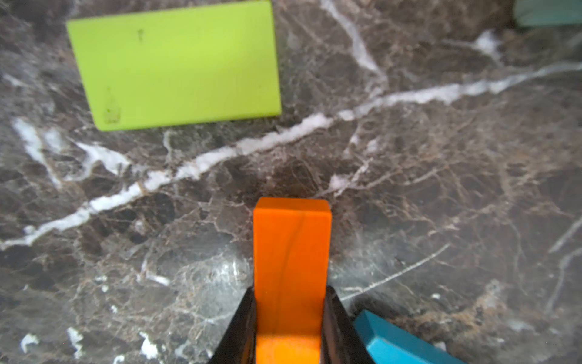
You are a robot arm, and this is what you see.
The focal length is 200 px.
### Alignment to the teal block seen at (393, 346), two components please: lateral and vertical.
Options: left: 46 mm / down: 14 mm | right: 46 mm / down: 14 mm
right: 46 mm / down: 14 mm

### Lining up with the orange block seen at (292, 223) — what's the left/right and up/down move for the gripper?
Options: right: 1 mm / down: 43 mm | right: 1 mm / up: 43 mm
right: 1 mm / up: 43 mm

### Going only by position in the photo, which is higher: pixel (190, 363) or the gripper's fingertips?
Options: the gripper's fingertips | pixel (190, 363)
the gripper's fingertips

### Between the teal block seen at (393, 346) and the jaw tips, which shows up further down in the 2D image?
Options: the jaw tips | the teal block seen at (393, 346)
the teal block seen at (393, 346)

